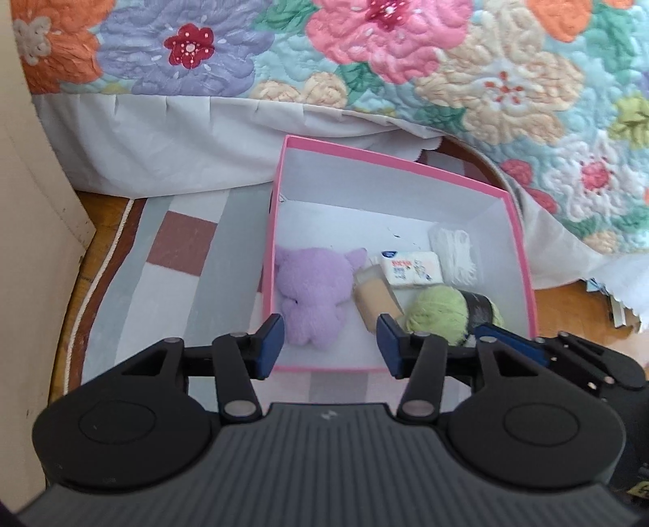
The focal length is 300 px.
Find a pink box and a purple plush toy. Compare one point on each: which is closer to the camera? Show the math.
Pink box: pixel (341, 198), depth ≈ 36.7 cm
Purple plush toy: pixel (314, 279), depth ≈ 29.9 cm
Compare the depths: 29.9 < 36.7
Answer: purple plush toy
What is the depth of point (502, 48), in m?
0.186
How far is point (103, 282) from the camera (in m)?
0.266
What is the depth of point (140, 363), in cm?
7.5
